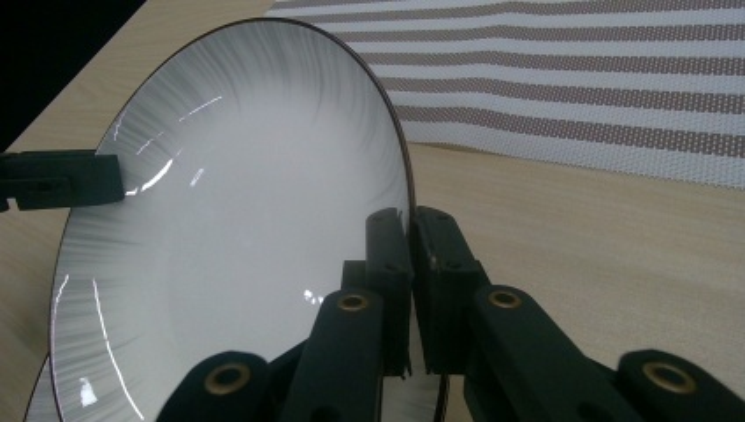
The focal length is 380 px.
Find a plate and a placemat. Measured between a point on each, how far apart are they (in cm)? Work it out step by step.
Plate: at (255, 136), depth: about 17.8 cm
Placemat: at (587, 83), depth: about 19.4 cm
Gap across the image: about 16.8 cm
Depth gap = 19.4 - 17.8 = 1.6 cm
Distance = sqrt(gap across the image^2 + depth gap^2) = sqrt(16.8^2 + 1.6^2) = 16.9 cm
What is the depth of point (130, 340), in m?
0.176
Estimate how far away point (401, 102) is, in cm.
23.3
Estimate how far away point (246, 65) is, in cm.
17.4
